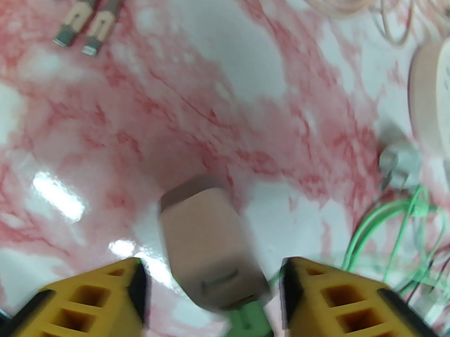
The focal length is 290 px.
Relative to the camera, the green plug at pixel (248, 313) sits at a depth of 7.0 cm.
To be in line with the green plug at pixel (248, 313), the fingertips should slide 1.4 cm to the right.
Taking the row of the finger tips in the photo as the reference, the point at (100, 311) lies below it.
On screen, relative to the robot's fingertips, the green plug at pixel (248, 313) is lower.
